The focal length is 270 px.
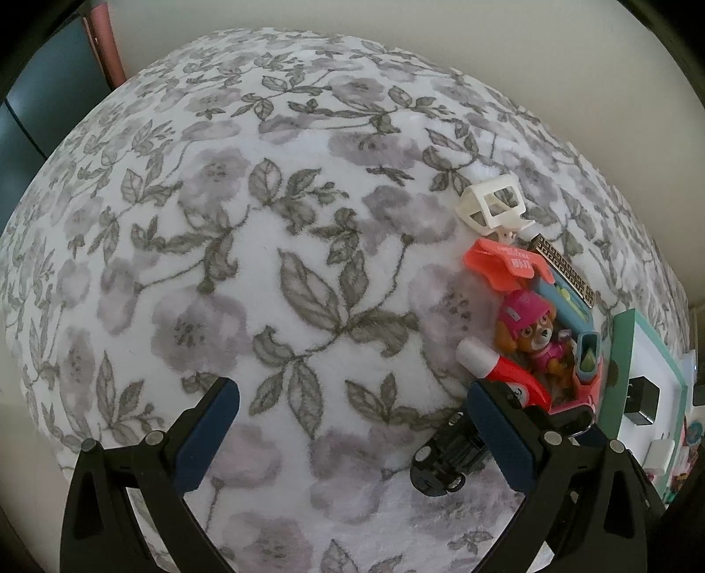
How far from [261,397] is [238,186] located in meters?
0.15

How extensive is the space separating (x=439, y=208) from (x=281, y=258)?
0.398 feet

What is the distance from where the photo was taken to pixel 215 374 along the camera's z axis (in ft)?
0.47

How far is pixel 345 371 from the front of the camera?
0.15 metres

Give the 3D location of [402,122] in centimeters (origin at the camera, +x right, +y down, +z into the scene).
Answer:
(5.0, -17.4, 21.7)

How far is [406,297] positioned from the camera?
0.544 feet

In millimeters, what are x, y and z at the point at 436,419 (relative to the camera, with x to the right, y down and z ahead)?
(51, 70, 146)

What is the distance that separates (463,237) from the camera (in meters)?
0.18

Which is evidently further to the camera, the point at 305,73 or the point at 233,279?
the point at 305,73

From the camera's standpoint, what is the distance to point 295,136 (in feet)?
0.63

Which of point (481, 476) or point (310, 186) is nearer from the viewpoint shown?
point (481, 476)

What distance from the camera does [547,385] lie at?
15.6 cm

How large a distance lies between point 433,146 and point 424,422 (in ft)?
0.73

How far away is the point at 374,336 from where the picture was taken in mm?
157

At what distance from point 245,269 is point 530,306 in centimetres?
17.6

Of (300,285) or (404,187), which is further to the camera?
(404,187)

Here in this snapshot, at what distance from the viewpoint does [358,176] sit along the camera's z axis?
189 mm
